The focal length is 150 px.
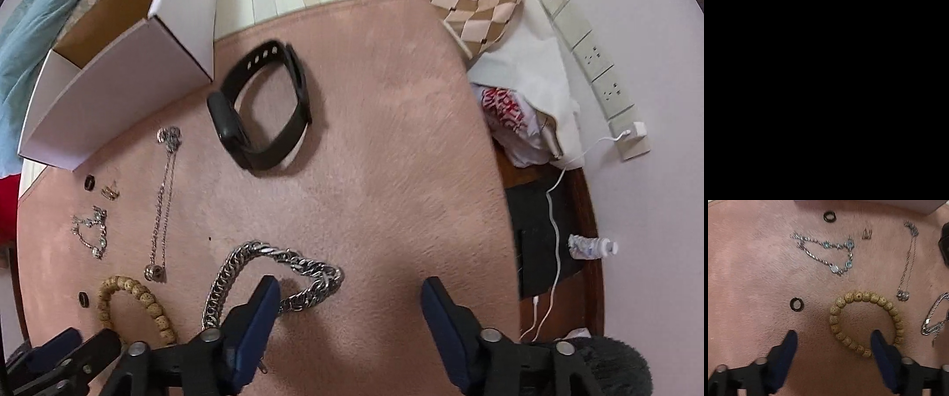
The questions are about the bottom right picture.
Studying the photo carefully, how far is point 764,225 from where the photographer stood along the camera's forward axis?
0.449 feet

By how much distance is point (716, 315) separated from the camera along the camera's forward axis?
0.137 meters

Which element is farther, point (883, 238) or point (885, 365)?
point (883, 238)

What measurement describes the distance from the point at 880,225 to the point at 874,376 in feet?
0.560

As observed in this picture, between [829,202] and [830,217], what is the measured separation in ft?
0.070

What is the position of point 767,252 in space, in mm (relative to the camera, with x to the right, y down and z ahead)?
(-65, -47, 138)

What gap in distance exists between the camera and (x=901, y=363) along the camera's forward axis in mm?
73

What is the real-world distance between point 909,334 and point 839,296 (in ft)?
0.302

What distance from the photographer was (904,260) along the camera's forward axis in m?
0.142

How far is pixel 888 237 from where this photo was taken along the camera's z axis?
141mm

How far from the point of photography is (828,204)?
0.138m

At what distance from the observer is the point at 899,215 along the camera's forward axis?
140 mm

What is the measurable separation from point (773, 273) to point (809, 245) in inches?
1.82

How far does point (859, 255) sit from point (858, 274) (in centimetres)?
1.9

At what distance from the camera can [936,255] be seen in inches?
5.62

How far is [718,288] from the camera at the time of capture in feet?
0.449

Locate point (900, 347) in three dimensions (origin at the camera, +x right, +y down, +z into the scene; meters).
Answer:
(0.080, 0.056, 0.143)

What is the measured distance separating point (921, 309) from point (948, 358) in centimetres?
10.5

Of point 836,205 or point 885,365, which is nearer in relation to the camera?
point 885,365

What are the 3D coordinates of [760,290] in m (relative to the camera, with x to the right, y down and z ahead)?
(-0.070, -0.008, 0.139)
